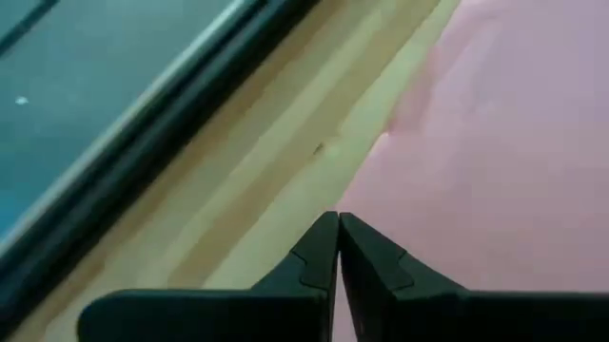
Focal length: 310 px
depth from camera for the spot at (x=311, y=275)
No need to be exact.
I'd estimate 62 mm.
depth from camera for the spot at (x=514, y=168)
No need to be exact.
I'd estimate 148 mm.
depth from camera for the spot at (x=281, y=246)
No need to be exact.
I'd estimate 152 mm.
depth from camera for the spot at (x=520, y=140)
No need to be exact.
I'd estimate 151 mm.
